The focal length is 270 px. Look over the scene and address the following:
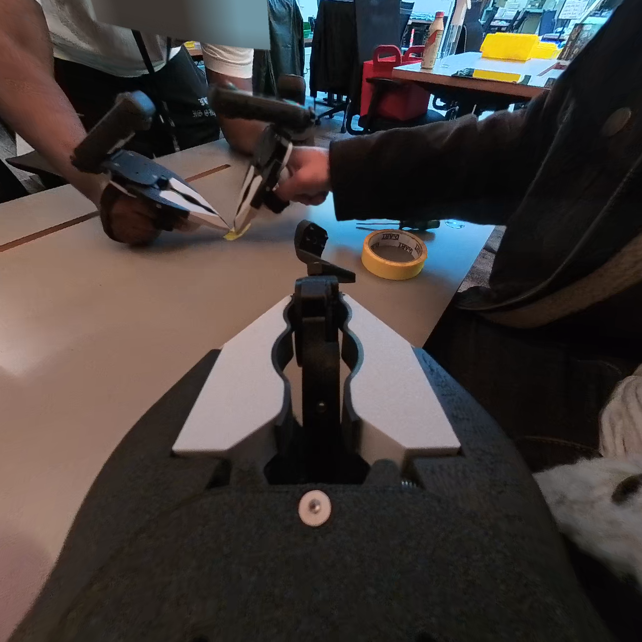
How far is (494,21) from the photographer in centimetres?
357.9

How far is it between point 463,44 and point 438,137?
2.932 metres

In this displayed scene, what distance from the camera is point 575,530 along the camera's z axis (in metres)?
0.198

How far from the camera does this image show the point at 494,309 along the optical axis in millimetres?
340

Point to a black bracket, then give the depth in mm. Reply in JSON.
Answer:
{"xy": [318, 250], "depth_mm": 208}

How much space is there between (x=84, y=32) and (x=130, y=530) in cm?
97.7

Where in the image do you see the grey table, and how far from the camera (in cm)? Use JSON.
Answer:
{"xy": [87, 330], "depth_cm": 31.7}

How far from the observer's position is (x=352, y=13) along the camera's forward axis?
2352 mm

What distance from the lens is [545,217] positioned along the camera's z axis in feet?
0.924

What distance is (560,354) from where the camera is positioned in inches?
11.87

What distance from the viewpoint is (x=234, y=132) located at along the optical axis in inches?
26.13

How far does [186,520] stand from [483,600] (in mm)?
49

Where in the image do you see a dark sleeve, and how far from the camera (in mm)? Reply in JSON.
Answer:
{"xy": [434, 167], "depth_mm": 333}

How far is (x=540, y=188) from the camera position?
0.284m

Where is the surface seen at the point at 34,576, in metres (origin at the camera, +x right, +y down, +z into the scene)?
(-0.192, 0.172, 0.181)

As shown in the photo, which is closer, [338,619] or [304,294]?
[338,619]

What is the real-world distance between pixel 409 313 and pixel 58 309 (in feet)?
1.455

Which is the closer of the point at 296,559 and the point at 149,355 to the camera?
the point at 296,559

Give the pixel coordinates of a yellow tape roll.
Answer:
(394, 253)

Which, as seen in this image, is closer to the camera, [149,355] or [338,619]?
[338,619]

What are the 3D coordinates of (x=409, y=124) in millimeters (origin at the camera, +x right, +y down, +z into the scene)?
(540, -1195, 1639)
